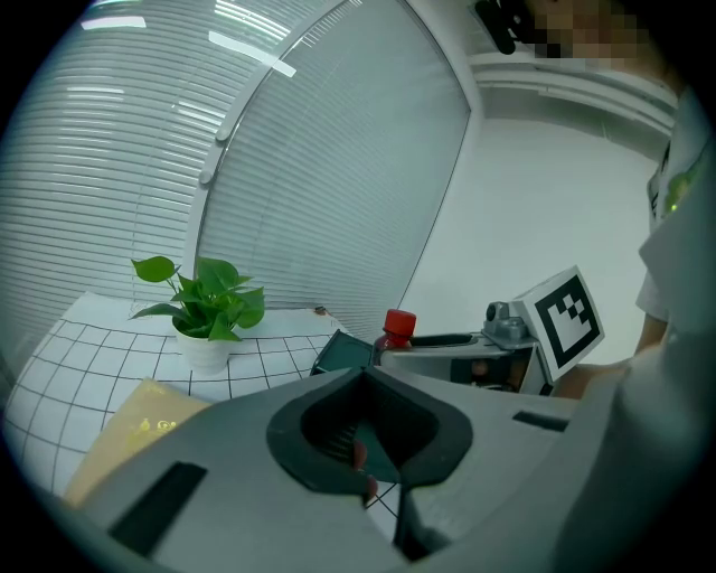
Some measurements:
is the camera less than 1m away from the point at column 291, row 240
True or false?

true

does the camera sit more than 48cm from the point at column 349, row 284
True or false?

true

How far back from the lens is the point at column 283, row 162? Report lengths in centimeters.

around 38.6cm

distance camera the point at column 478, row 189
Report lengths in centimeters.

around 84.1cm

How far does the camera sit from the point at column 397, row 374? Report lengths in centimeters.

around 9.5cm

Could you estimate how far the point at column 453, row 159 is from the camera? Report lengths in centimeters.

around 88.0cm

